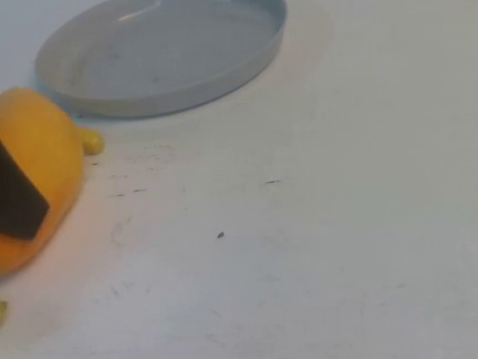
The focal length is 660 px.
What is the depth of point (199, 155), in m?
0.392
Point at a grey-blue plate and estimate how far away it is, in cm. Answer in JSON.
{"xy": [167, 47], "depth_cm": 49.8}
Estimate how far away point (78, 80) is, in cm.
47.3
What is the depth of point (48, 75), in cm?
46.7
